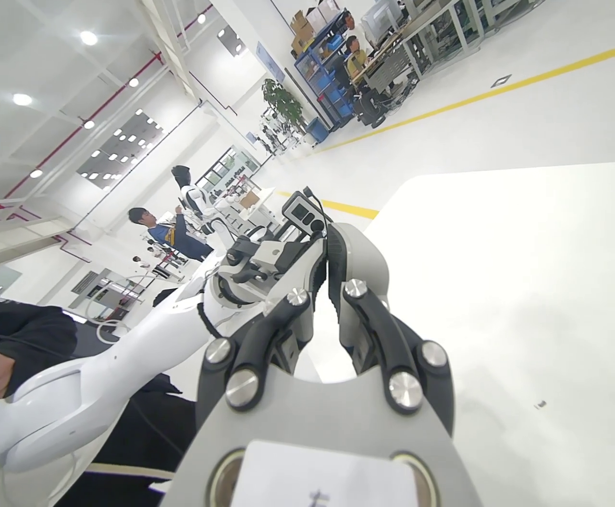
The distance between the lens and the spot at pixel column 119, row 90 is 485 cm.
From the viewpoint of this photo, the spot at pixel column 156, row 468 is 48 cm away.
The distance from the camera to the spot at pixel column 431, row 356 is 6 cm.
The scene depth at the spot at pixel column 135, row 14 is 403 cm.
Looking through the camera, the spot at pixel column 427, row 120 is about 244 cm away.
